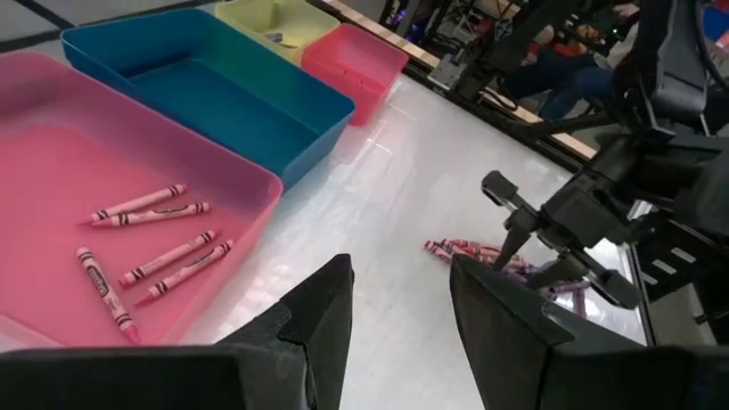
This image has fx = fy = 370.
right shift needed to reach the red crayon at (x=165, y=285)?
no
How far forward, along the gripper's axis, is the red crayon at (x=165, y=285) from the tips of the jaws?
0.152m
